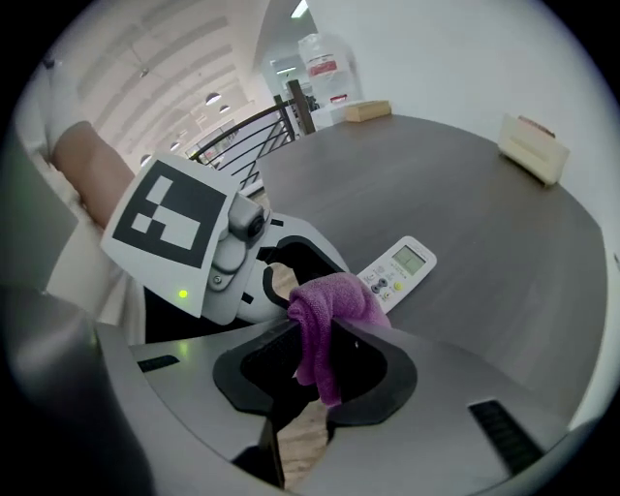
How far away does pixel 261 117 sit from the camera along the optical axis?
1725 millimetres

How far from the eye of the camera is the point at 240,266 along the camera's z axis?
106 mm

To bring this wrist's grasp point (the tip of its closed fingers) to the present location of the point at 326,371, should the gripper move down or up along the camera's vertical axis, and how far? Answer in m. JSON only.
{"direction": "down", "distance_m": 0.045}

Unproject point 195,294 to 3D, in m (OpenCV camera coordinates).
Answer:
(-0.067, 0.027, 0.065)

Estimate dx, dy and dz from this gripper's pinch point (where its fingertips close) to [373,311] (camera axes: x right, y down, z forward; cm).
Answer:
(5.5, 0.2, 0.4)

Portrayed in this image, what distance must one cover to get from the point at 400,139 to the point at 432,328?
0.511 metres

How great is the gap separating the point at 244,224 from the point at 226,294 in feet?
0.181

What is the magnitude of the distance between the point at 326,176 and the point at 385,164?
0.144m

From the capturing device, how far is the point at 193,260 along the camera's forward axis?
0.068 meters

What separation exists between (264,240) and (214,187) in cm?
5.9

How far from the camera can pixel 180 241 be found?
65 millimetres

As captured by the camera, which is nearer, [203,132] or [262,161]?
[262,161]

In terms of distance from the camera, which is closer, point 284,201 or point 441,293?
point 441,293

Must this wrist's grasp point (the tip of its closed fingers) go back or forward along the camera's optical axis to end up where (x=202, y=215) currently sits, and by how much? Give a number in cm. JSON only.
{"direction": "back", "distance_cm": 3.1}

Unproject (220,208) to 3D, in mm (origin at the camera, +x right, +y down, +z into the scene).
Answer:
(-62, -24, 83)

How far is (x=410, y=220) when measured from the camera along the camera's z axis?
0.643ft

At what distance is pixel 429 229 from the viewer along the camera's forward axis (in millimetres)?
177

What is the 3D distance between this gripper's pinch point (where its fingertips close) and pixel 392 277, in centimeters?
9.9

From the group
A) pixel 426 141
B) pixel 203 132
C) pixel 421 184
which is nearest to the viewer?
pixel 421 184

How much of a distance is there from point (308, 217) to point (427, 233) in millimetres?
197

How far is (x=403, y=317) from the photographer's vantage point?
132 mm

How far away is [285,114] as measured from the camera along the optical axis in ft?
6.357

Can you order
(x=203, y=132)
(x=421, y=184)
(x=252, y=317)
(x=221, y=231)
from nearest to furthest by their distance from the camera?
(x=221, y=231) → (x=252, y=317) → (x=421, y=184) → (x=203, y=132)

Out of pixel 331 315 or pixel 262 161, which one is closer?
pixel 331 315

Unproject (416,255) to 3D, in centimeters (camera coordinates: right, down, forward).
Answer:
(11.6, 1.1, 15.0)

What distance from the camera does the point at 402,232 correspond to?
190 millimetres

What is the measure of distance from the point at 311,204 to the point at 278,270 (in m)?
1.023
